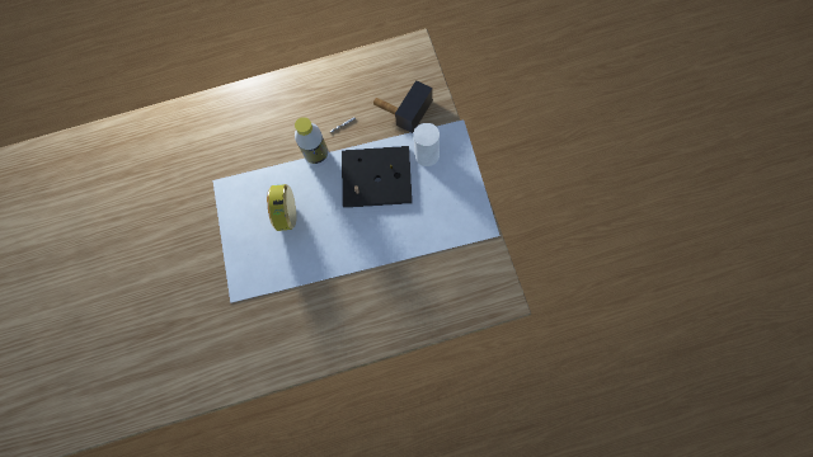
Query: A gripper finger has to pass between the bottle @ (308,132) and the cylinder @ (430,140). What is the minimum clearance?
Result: 170 mm
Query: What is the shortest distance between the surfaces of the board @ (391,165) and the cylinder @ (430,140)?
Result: 11 mm
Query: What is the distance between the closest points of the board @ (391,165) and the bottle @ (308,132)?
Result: 26 mm
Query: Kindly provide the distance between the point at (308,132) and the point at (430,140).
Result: 219 mm
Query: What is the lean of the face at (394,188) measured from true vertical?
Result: 90 deg
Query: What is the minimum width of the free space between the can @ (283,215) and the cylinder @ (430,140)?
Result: 245 mm
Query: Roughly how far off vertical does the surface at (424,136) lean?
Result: 90 deg
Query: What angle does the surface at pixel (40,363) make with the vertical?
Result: 90 deg
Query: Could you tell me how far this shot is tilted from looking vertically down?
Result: 18 deg
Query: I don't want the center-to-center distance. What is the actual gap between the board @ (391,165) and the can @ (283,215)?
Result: 90 mm
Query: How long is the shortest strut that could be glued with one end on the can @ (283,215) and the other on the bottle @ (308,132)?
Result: 67 mm
